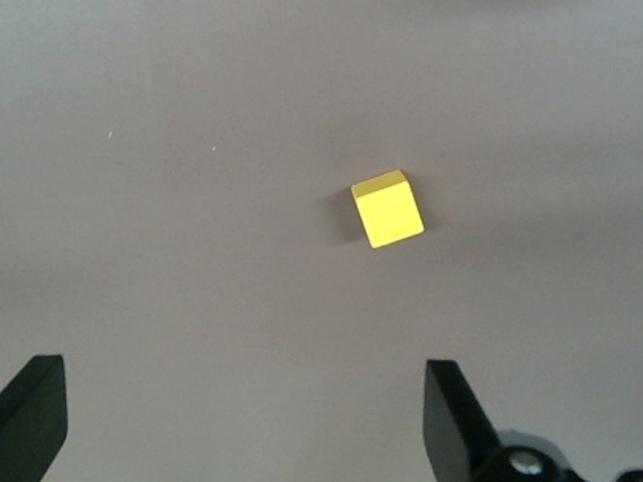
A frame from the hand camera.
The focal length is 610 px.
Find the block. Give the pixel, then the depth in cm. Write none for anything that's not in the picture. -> x=386, y=209, 54 cm
